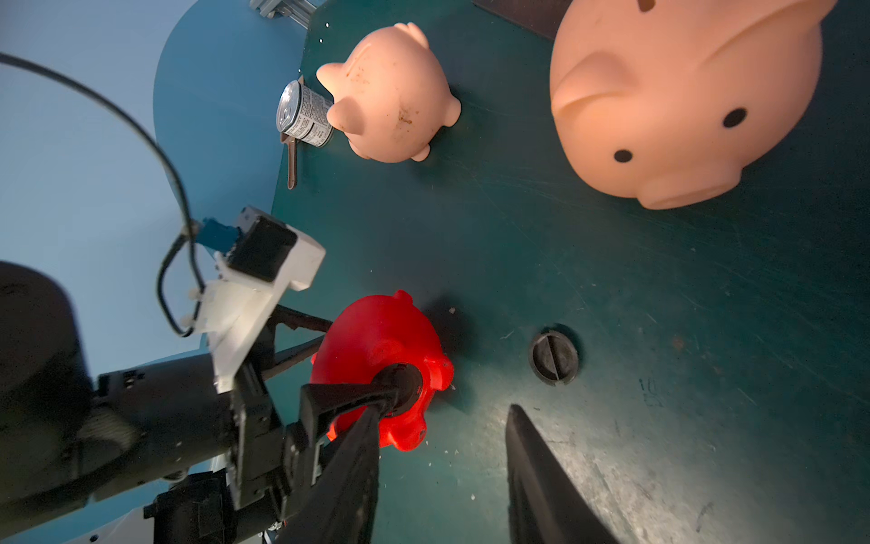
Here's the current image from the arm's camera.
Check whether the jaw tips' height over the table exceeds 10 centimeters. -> Yes
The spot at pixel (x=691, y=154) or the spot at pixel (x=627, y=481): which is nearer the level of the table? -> It's the spot at pixel (x=627, y=481).
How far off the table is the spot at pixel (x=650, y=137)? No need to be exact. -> It's 9 centimeters up.
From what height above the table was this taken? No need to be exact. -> The camera is at 23 centimeters.
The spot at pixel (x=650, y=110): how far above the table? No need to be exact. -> It's 9 centimeters up.
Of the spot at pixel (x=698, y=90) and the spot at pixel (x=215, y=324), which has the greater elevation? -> The spot at pixel (x=215, y=324) is higher.
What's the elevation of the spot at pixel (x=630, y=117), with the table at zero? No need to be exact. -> Its height is 9 centimeters.
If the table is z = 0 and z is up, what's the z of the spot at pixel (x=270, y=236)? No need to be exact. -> It's 17 centimeters up.
